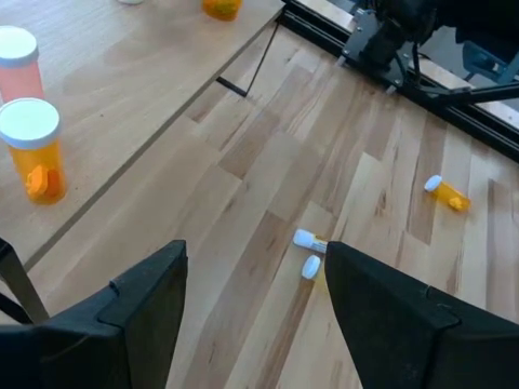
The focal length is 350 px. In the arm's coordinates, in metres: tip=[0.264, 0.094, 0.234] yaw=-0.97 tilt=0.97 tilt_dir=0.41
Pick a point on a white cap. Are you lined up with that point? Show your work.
White cap: pixel (28, 128)
Where the gripper would land if lowered straight down: (167, 371)
Offset right in the picture ≈ -0.095 m
Offset up in the picture ≈ 0.069 m
Picture right, in the arm's axes = (cos(yaw), sin(yaw)) = (cos(-0.97), sin(-0.97)) = (0.565, -0.825)
Picture up, in the arm's axes = (-sin(yaw), cos(yaw)) = (0.825, 0.565)
Move = offset right · picture right + offset up · picture up = -0.095 · (0.565, -0.825) + 0.069 · (0.825, 0.565) = (0.003, 0.117) m
Target = tip + move = (0.264, 0.094) + (0.003, 0.117) = (0.267, 0.211) m
Length of the move = √(0.003² + 0.117²) = 0.117 m
Lined up (within 0.02 m)? 0.117 ≥ 0.02, so no
